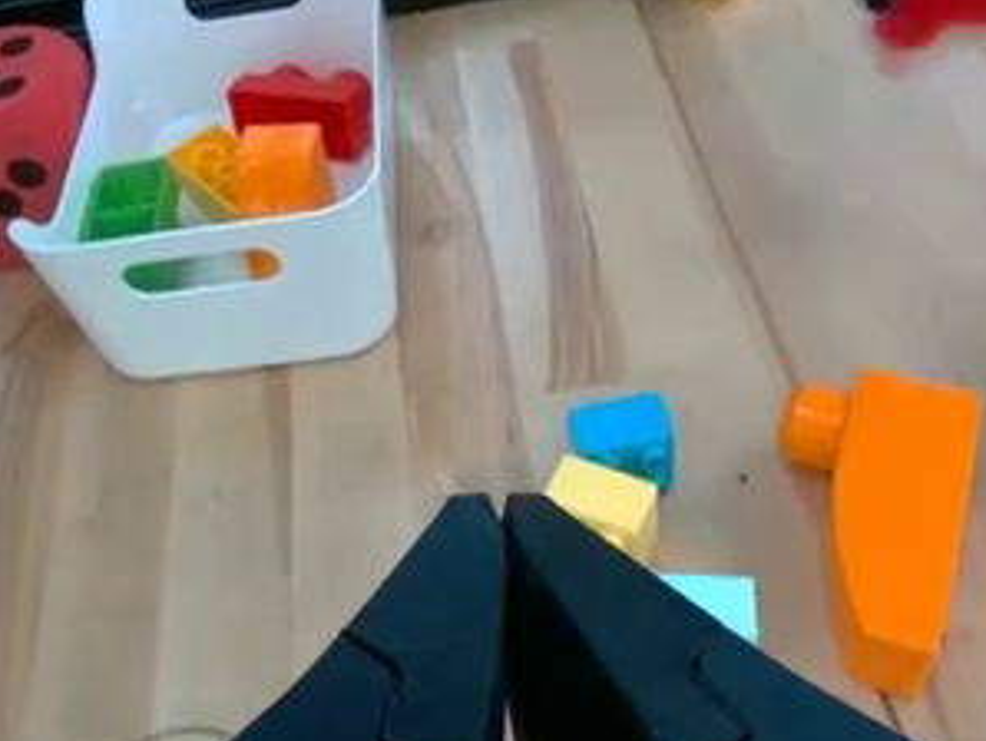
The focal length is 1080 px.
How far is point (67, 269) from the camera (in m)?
0.389
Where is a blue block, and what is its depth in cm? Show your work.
Pixel: (623, 438)
Edges: (570, 443), (673, 443)
Span in pixels = 673 − 570 = 103 px
Real span ≈ 3.3 cm
Depth = focal length × real span ÷ span in pixels = 1080 × 3.3 ÷ 103 = 34.6 cm
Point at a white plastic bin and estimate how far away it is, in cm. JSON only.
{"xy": [312, 312], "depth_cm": 40.9}
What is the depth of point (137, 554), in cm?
38.4
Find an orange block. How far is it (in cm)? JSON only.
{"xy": [888, 438], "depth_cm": 33.1}
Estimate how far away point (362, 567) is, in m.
0.367
